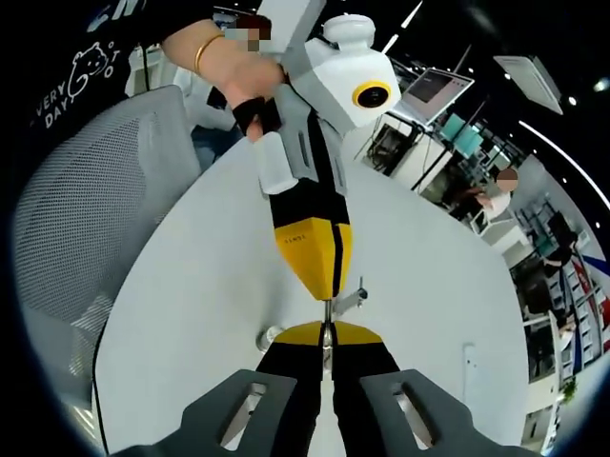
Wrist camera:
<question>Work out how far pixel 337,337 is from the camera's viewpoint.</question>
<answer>about 0.086 m</answer>
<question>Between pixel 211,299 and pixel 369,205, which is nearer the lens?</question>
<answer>pixel 211,299</answer>
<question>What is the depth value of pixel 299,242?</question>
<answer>about 0.102 m</answer>
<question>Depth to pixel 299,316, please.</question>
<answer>about 0.227 m</answer>
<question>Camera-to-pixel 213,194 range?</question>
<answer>about 0.283 m</answer>
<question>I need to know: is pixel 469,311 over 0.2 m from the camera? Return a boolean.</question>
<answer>true</answer>
